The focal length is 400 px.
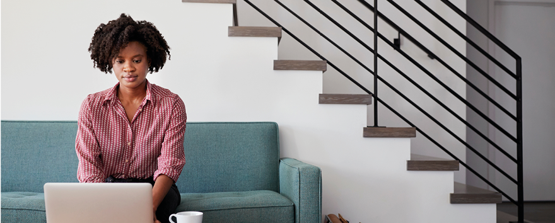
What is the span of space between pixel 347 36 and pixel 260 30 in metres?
1.11

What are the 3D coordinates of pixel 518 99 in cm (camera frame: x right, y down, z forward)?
(144, -7, 241)

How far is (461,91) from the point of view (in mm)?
3340

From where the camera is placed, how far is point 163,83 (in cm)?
241

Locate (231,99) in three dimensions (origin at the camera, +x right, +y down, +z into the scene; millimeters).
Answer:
(-277, -71, 2430)

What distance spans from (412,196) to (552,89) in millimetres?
2488

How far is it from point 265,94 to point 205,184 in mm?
646

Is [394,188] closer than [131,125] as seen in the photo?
No

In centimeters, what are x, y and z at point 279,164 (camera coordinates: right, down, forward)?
(1, 30, 226)

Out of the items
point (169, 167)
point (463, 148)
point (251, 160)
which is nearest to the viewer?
point (169, 167)

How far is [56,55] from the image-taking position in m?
2.39

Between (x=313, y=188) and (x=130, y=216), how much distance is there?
3.12 ft

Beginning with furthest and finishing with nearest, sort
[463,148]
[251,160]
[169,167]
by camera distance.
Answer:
1. [463,148]
2. [251,160]
3. [169,167]

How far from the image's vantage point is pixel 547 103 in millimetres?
3887

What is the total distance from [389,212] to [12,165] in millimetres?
2112

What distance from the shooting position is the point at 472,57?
12.2 feet

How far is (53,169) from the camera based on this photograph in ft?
6.98

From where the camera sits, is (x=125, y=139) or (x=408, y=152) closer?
(x=125, y=139)

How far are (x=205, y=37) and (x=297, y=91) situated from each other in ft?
2.14

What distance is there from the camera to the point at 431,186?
7.87ft

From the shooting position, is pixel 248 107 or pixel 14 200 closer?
pixel 14 200

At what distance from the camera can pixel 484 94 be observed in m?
2.45

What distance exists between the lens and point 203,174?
219 cm
